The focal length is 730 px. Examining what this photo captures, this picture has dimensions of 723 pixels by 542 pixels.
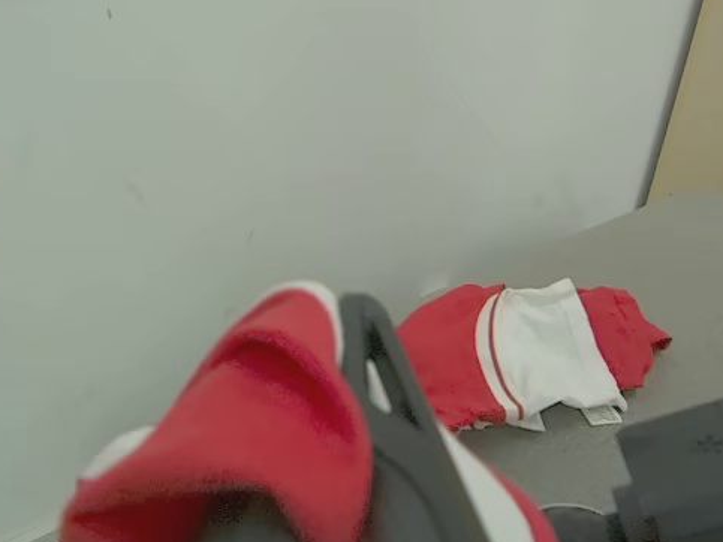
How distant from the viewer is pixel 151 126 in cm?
69.5

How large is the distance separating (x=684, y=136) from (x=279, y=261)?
1.061 metres

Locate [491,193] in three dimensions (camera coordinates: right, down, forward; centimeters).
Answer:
(21.4, -12.6, 121.6)

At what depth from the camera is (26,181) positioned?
618 millimetres

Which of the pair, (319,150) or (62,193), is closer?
(62,193)

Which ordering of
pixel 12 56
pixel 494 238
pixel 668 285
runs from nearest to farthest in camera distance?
pixel 12 56, pixel 668 285, pixel 494 238

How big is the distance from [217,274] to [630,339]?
440mm

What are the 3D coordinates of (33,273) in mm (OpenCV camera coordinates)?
(-300, 3, 651)

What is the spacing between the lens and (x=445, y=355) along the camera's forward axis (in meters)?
0.596

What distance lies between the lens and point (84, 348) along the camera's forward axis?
2.365 ft

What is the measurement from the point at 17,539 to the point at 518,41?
953 millimetres

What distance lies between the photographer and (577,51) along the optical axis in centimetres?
127.0

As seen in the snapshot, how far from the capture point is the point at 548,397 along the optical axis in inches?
22.30

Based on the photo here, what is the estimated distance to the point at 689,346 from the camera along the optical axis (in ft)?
2.337

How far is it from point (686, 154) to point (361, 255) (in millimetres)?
924

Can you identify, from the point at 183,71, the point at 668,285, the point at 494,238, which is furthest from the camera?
the point at 494,238

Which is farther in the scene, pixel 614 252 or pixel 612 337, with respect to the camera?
pixel 614 252

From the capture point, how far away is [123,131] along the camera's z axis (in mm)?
674

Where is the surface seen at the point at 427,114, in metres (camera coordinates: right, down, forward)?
(0.092, -0.216, 1.018)

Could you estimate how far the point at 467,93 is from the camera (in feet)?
3.518

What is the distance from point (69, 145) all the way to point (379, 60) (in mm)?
421

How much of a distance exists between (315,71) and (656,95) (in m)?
1.040
